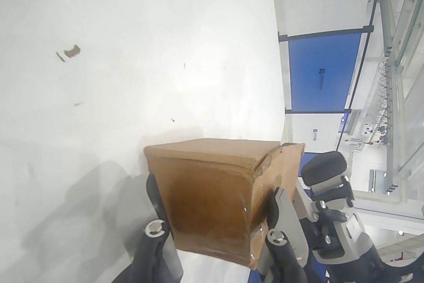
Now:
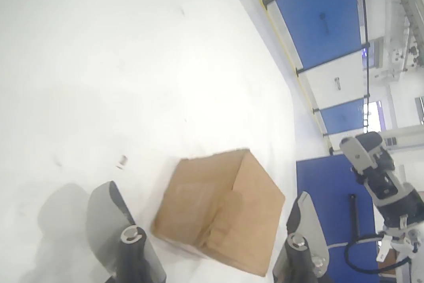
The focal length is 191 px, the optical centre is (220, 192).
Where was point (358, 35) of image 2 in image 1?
[344, 101]
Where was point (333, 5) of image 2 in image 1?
[333, 66]
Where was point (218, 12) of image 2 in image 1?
out of view
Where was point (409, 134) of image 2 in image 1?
[358, 197]
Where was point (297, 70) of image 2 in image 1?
[285, 110]
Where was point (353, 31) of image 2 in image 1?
[340, 95]
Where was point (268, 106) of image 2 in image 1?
[266, 116]
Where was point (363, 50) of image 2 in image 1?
[344, 114]
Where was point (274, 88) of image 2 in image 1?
[274, 103]
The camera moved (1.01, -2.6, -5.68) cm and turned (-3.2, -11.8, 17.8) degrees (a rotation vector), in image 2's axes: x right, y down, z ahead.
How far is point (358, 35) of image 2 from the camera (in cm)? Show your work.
Match in image 1: (344, 101)
Lens distortion: too large to triangulate
Estimated depth ≈ 274.9 cm
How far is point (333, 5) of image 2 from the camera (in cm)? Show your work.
Match in image 1: (333, 66)
Lens distortion: too large to triangulate
Estimated depth ≈ 237.8 cm
